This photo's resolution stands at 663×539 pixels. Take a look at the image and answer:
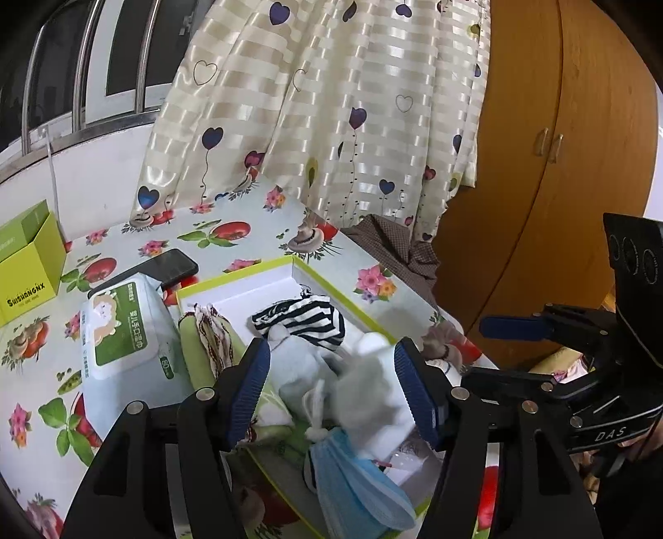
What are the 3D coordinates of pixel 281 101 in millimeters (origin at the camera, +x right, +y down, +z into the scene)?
(-96, -352, 412)

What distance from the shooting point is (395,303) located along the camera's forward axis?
0.302m

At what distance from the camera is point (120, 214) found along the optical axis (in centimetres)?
37.2

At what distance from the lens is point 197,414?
0.203 ft

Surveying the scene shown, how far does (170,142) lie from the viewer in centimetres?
35.0

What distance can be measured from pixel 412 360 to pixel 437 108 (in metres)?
0.793

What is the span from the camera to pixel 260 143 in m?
0.456

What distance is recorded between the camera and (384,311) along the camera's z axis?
29.8cm

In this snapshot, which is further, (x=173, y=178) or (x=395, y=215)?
(x=395, y=215)

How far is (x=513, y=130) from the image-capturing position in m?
0.562

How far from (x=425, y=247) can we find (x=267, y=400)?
20.61 inches

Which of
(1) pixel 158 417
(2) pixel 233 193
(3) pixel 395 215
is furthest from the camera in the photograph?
(3) pixel 395 215

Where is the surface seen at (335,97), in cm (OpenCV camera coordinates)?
(1.3, -38.7, 44.7)

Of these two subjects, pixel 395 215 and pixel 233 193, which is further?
pixel 395 215

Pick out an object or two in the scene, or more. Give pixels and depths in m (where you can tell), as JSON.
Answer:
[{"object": "blue face mask", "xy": [356, 489], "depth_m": 0.105}, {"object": "green carton", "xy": [28, 265]}, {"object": "open green-rimmed box", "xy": [328, 289]}, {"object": "striped black-and-white cloth", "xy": [306, 321], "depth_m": 0.198}, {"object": "flowered tablecloth", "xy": [136, 232], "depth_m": 0.375}, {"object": "black phone", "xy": [169, 265], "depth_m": 0.298}]

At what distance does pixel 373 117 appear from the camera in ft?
1.913

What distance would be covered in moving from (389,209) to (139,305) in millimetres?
741

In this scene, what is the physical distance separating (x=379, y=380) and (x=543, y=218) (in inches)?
32.96
